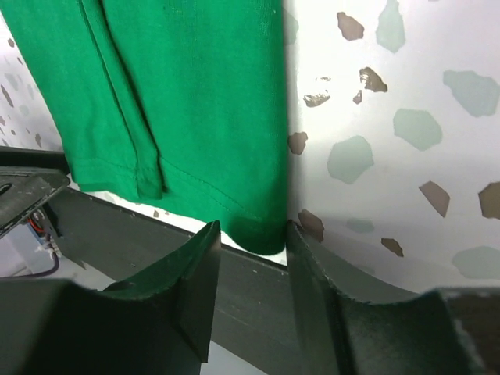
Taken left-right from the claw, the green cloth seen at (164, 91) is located 1.7 inches left.
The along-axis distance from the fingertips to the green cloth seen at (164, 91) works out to 1.9 inches.
